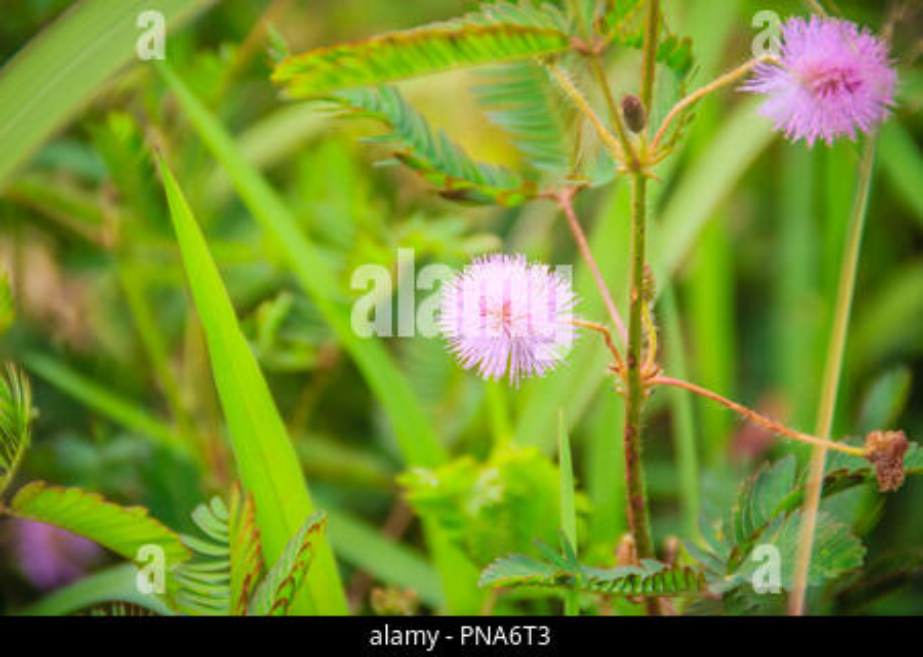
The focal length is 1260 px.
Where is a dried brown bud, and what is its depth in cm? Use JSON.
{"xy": [887, 458], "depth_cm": 16.0}
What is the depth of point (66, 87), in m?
0.201
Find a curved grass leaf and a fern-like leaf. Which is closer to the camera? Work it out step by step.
Curved grass leaf: pixel (339, 321), depth ≈ 23.2 cm
Fern-like leaf: pixel (593, 577), depth ≈ 16.5 cm
Comparison: 16.5 < 23.2
Closer to the camera: fern-like leaf
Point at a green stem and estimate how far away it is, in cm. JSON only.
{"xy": [833, 376], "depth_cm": 17.9}
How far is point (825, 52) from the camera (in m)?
0.157
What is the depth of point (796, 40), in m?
0.159
